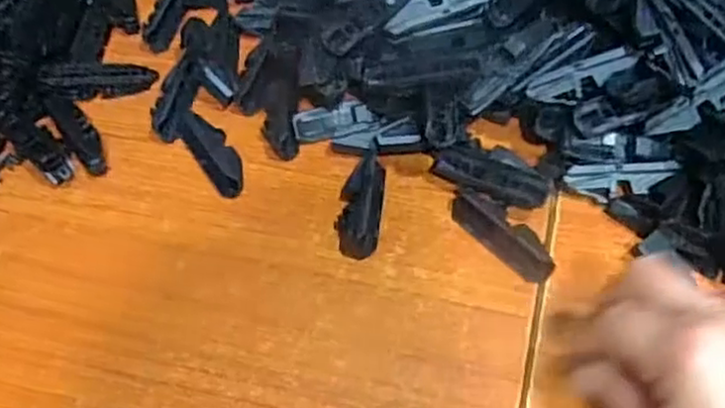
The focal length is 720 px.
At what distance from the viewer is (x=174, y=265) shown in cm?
44.2

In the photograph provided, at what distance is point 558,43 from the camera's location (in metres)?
0.460

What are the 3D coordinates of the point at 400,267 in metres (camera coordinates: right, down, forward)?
(0.023, 0.038, 0.432)

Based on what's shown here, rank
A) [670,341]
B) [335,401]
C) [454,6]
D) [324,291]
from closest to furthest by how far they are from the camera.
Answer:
[670,341]
[335,401]
[324,291]
[454,6]

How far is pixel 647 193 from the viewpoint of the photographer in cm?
44.4

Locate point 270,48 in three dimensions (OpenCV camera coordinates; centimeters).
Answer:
(-6.7, -11.4, 52.8)

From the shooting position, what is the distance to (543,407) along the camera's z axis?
1.237 ft

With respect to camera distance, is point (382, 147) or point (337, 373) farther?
point (382, 147)

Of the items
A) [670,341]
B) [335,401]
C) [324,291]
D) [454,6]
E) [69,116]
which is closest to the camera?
[670,341]

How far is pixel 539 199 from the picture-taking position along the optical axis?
1.427 ft

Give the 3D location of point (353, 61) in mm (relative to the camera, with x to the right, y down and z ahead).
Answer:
(-6, -94, 475)

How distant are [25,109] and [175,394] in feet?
0.813

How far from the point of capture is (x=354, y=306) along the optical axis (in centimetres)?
41.7

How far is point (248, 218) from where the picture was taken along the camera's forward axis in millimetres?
462

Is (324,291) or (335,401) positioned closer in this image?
(335,401)

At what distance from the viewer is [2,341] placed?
1.368 ft

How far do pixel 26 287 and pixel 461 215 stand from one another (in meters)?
0.269

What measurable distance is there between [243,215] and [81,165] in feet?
0.391

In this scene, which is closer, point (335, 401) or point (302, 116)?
point (335, 401)

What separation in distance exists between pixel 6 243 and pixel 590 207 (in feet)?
1.208

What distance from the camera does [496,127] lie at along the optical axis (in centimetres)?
49.4

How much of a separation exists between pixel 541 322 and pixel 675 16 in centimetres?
19.3

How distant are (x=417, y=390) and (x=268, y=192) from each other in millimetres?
165
